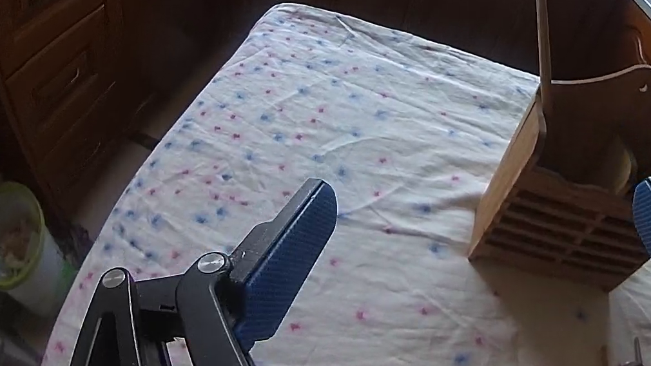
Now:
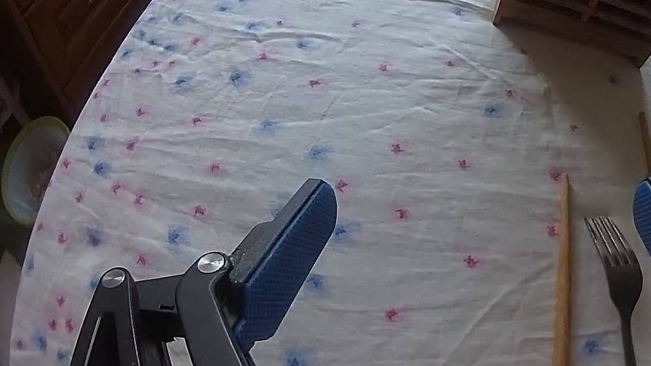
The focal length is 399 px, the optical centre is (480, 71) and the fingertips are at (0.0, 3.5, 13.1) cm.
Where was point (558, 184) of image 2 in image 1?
out of view
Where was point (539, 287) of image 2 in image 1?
out of view
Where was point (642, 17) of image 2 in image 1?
[616, 260]
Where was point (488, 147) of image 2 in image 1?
out of view
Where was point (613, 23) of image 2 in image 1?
[586, 265]
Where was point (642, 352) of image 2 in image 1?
out of view
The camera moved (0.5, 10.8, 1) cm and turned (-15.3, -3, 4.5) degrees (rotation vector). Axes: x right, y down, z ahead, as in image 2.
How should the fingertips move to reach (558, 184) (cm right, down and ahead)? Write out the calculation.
Match in image 1: out of view, so can't triangulate
Estimated depth ≈ 23.1 cm
Right of the camera ≈ 4.7 cm
Down from the camera ≈ 6.9 cm
Offset = (right, down, depth) - fingertips = (4.7, 6.9, 23.1) - (0.0, 3.5, 13.1) = (4.7, 3.4, 10.0) cm
Between the fingers? no
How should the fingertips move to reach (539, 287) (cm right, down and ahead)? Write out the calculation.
Match in image 1: out of view, so can't triangulate
Estimated depth ≈ 18.3 cm
Right of the camera ≈ 3.1 cm
Down from the camera ≈ 11.2 cm
Offset = (right, down, depth) - fingertips = (3.1, 11.2, 18.3) - (0.0, 3.5, 13.1) = (3.1, 7.7, 5.2) cm
Between the fingers? no
